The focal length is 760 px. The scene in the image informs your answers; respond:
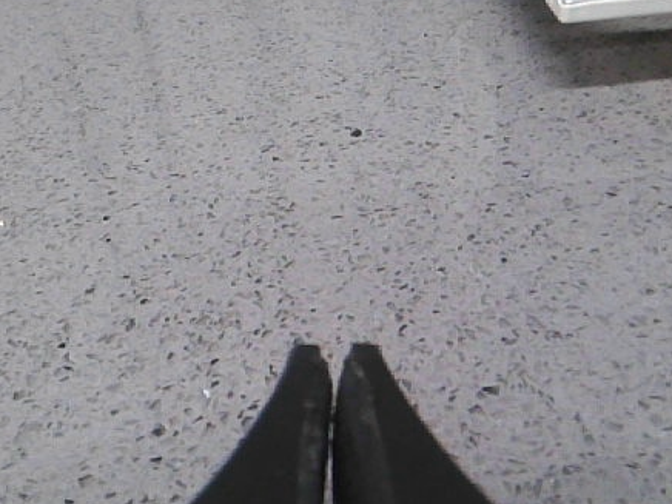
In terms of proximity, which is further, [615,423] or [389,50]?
[389,50]

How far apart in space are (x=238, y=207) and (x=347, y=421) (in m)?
0.149

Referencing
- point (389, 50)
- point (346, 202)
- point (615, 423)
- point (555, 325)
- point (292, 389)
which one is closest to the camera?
point (292, 389)

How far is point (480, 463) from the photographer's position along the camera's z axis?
158mm

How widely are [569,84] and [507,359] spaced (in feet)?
0.451

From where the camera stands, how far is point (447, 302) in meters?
0.194

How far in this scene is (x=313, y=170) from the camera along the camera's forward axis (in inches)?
9.65

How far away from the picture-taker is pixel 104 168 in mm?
257

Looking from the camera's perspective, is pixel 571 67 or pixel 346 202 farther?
pixel 571 67

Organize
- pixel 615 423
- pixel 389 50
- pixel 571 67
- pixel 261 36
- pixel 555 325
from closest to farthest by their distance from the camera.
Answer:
pixel 615 423
pixel 555 325
pixel 571 67
pixel 389 50
pixel 261 36

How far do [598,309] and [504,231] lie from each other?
0.036 meters

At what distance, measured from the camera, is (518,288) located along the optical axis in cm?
19.5

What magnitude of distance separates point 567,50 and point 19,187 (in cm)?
21.0

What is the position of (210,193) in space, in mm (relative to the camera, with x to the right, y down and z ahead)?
(-40, -19, 240)

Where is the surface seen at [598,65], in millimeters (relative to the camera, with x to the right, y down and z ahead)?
(99, -70, 283)

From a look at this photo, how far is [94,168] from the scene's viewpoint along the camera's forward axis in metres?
0.258

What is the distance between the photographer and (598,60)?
287 mm

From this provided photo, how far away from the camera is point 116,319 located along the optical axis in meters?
0.200

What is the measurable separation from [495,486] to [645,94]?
0.167 meters

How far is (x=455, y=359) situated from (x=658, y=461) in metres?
0.046

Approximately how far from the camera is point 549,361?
0.177 meters

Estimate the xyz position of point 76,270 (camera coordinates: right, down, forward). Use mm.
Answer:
(-73, 5, 217)

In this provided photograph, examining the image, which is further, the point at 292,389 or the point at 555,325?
the point at 555,325
